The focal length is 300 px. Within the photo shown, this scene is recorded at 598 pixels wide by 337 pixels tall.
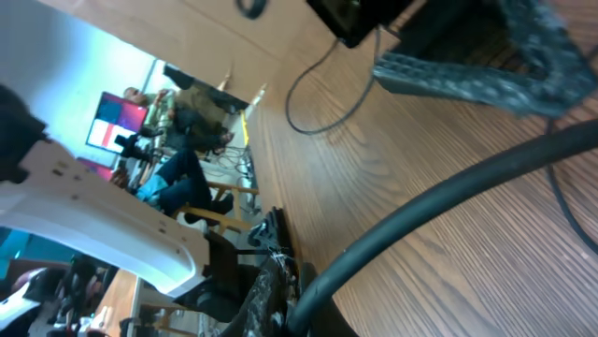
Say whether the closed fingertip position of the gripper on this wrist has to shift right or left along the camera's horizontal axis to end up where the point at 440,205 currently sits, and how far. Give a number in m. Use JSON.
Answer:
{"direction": "right", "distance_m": 0.030}

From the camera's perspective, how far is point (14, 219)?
0.235 meters

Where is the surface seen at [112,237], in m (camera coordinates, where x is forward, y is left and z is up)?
(0.280, 0.171, -0.065)

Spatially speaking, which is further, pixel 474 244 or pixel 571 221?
pixel 474 244

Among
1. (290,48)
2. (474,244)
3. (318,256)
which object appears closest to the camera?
(474,244)

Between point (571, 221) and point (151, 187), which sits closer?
point (571, 221)

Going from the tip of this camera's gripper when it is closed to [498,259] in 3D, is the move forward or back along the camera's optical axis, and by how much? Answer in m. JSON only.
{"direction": "forward", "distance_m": 0.150}

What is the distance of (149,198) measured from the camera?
6.163 ft

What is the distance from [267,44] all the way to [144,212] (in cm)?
58.5

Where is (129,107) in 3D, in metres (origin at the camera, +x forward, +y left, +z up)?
(2.461, 1.365, 0.487)

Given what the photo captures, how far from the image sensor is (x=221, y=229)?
2.054m

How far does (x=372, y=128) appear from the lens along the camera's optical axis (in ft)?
1.388

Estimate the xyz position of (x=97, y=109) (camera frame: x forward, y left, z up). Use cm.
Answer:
(236.7, 156.6, 44.7)

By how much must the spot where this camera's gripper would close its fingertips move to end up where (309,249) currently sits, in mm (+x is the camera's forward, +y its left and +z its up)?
(355, -19, -87)

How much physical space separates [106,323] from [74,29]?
3170mm

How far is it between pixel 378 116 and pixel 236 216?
6.305ft

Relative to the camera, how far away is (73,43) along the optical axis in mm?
3284

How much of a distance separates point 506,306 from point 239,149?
10.754 feet

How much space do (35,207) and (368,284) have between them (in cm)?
32.1

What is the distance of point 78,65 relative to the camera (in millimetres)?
3370

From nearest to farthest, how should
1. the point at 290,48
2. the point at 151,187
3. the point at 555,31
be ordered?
the point at 555,31, the point at 290,48, the point at 151,187

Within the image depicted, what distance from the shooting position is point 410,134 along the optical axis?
1.195 ft

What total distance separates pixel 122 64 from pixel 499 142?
4.064 m

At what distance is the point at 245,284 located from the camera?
0.384 metres

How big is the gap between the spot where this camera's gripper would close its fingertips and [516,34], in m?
0.113

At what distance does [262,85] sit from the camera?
0.828 m

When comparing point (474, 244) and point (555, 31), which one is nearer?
point (555, 31)
